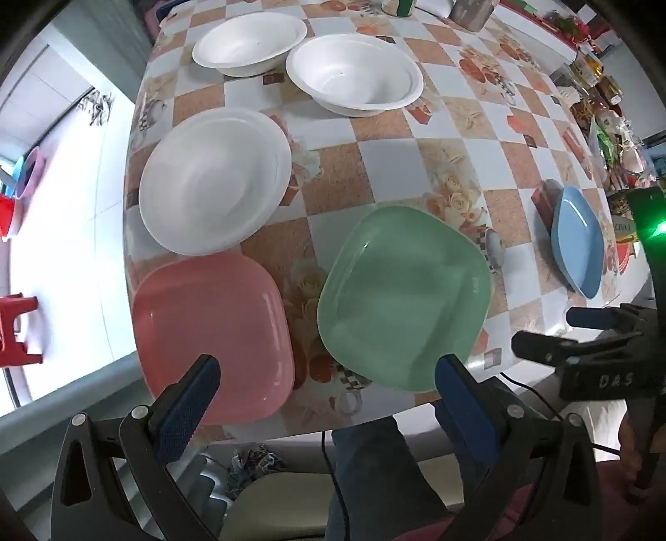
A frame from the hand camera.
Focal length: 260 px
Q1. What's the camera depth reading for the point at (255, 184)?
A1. About 196 mm.

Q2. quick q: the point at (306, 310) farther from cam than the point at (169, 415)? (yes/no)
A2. Yes.

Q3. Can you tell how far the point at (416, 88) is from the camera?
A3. About 179 mm.

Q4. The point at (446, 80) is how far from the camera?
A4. About 214 mm.

